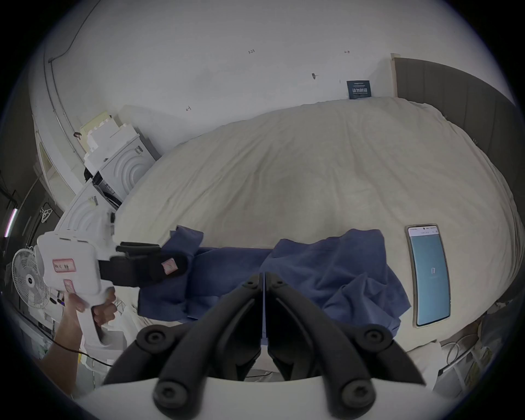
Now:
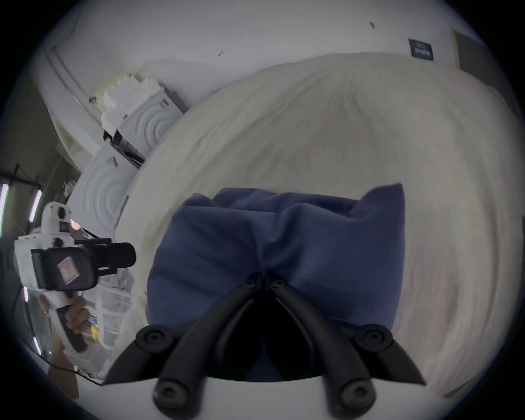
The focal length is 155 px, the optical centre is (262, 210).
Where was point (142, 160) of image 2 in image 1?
[119, 202]
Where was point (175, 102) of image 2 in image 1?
[148, 149]
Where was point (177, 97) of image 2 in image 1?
[150, 144]
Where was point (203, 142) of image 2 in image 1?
[172, 202]
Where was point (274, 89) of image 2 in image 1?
[220, 161]
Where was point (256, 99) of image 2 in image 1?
[207, 170]
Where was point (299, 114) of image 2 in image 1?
[226, 190]
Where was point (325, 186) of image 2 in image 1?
[227, 236]
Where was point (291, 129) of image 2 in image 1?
[220, 202]
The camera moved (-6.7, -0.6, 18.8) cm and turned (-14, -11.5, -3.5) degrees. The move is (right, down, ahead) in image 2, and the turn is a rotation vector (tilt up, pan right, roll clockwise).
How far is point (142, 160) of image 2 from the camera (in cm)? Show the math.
Match in image 1: (119, 202)
Lens distortion: too large to triangulate
Depth by eye ≈ 92.5 cm
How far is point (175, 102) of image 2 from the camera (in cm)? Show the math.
Match in image 1: (148, 149)
Lens distortion: too large to triangulate
Depth by eye ≈ 111.1 cm
